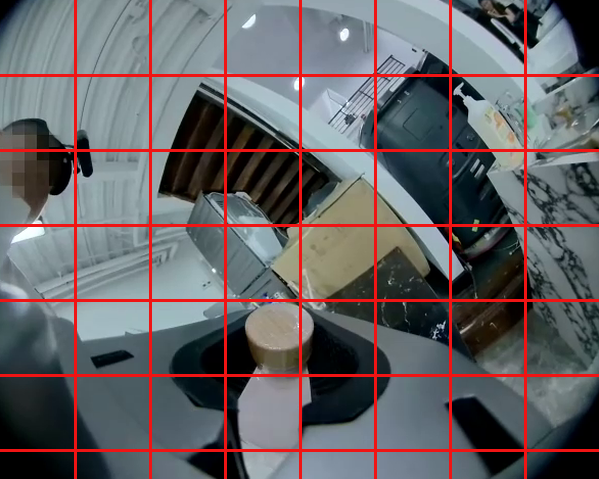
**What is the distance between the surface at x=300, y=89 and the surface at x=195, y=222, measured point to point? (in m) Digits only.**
5.60

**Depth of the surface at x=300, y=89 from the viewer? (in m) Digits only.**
3.88

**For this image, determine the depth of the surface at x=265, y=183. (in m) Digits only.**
2.09

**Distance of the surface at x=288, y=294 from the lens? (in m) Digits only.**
0.70

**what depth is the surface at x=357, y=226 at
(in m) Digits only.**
0.53

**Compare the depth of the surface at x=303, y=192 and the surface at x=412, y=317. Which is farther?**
surface at x=303, y=192

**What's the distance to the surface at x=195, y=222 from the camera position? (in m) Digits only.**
1.20

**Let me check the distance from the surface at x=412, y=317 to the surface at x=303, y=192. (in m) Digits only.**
2.47

